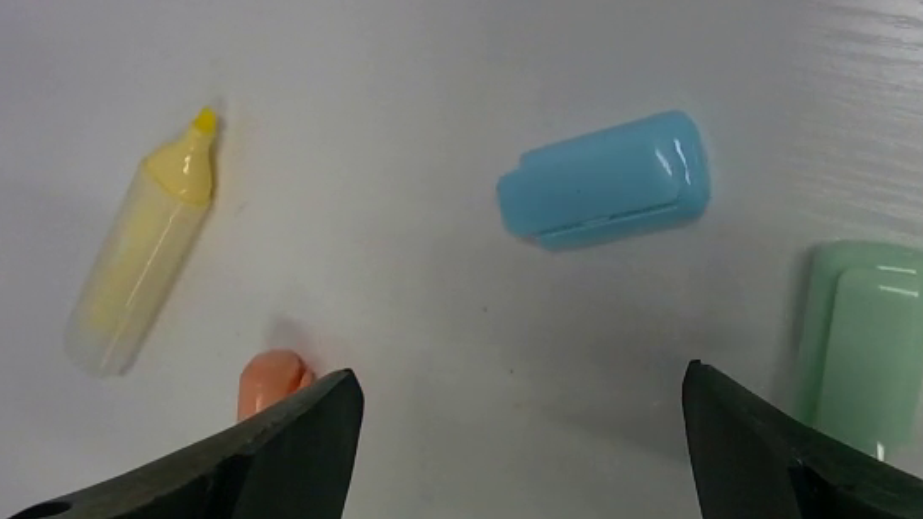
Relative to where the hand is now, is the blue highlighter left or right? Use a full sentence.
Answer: Horizontally, the blue highlighter is offset from the gripper to the right.
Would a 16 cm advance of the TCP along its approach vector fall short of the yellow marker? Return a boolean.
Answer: false
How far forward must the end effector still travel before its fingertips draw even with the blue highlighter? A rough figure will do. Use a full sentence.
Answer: The gripper's remaining advance to be level with the blue highlighter is 3 cm.
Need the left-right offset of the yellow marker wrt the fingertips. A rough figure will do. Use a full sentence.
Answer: The left/right displacement of the yellow marker relative to the tool tip is 11 cm left.
